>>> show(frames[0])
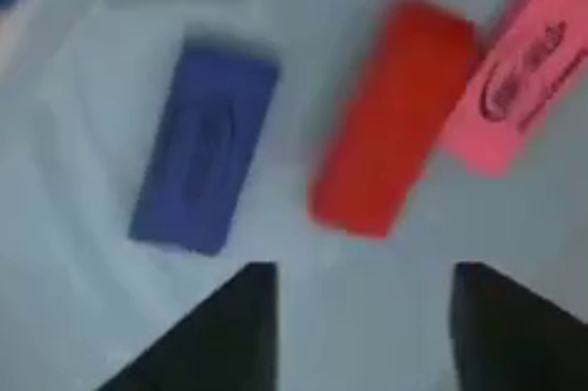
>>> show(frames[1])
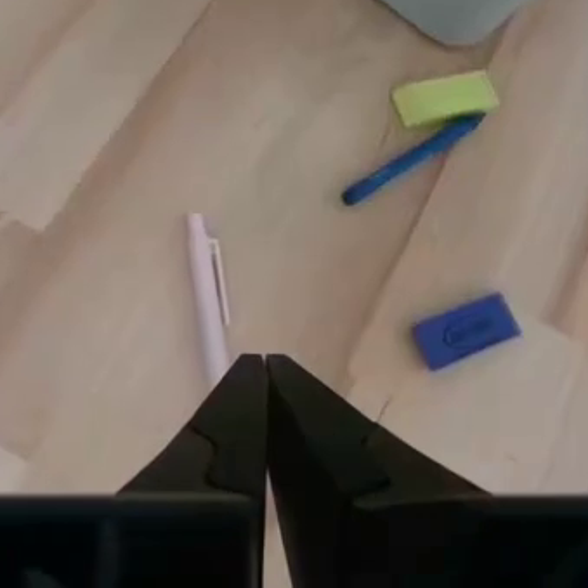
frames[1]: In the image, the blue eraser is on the right.
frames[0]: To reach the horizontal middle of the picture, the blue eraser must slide right.
